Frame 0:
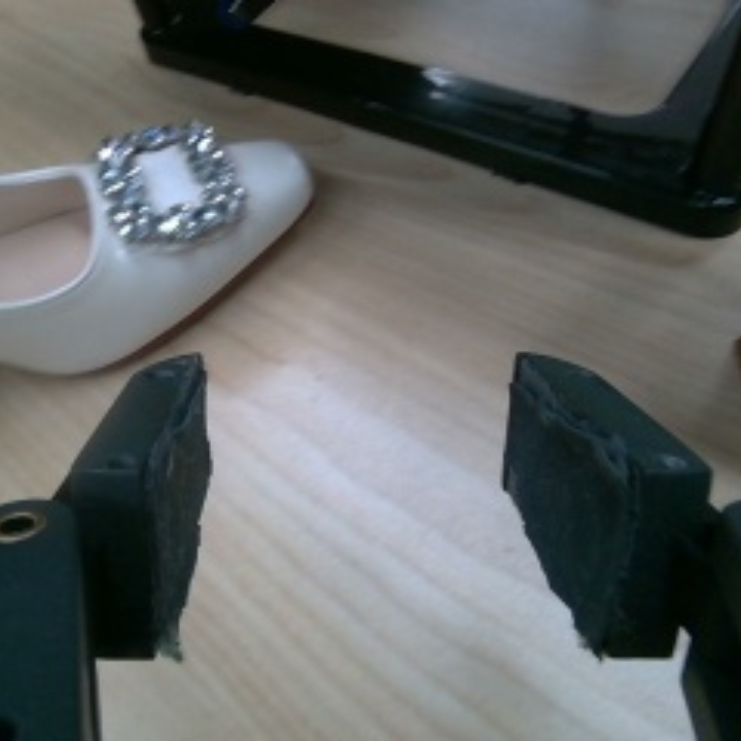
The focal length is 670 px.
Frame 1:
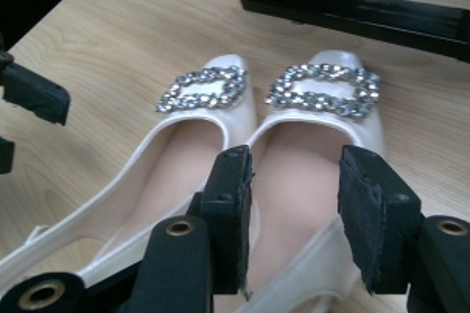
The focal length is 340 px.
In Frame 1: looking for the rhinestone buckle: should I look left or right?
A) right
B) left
A) right
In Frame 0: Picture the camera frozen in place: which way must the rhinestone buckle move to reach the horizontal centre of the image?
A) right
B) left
A) right
